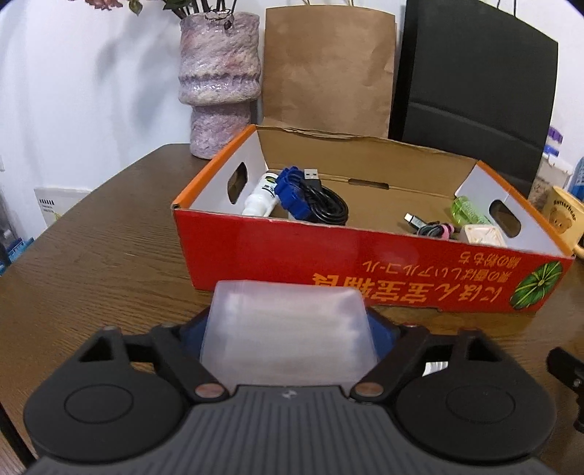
<question>How do the table at pixel (109,256) and the red carton at pixel (328,256) compare, which is closer to the camera?</question>
<answer>the red carton</answer>
<question>How do the surface at (204,189) and the surface at (516,183) compare, which is closer to the camera?</question>
<answer>the surface at (204,189)</answer>
<question>How do the surface at (130,129) and the surface at (325,196) compare, which is closer to the camera?</question>
<answer>the surface at (325,196)</answer>
<question>How do the surface at (235,232) and the surface at (365,67) compare, which is closer to the camera?</question>
<answer>the surface at (235,232)</answer>
